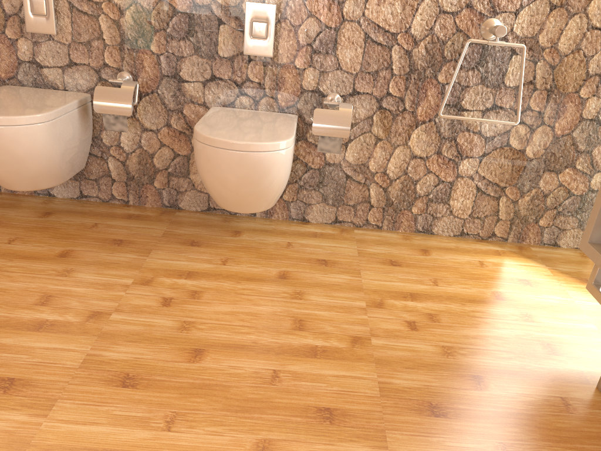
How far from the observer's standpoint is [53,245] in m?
2.03

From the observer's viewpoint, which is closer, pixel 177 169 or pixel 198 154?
pixel 198 154

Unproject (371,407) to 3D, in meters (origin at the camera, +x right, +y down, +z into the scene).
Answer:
(0.19, 0.49, 1.39)

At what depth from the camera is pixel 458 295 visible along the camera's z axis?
78.0 inches

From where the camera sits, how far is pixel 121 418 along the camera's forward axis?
4.20ft

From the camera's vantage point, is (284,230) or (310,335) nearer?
(310,335)

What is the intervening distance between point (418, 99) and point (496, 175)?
1.65 ft

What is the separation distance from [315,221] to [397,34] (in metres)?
0.88

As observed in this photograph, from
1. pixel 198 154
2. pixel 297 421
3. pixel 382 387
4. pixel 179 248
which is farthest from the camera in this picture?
pixel 179 248

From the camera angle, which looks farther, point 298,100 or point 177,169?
point 177,169

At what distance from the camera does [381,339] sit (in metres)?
1.68

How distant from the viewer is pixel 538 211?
7.78 ft

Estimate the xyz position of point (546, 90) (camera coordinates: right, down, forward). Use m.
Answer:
(1.02, -0.56, 2.15)

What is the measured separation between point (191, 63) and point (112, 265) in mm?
882

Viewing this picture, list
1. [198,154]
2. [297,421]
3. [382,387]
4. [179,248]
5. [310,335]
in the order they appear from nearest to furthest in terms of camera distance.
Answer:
[297,421]
[382,387]
[310,335]
[198,154]
[179,248]

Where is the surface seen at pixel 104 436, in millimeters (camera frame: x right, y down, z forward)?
(-462, 497, 1225)

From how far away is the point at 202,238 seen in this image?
2.20m

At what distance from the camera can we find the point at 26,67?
7.13 feet

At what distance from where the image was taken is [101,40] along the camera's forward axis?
83.5 inches

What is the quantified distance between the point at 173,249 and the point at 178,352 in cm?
65

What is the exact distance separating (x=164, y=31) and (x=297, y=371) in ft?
4.75

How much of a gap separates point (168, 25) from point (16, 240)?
1.04 meters

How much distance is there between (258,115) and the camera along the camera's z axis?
2127 millimetres
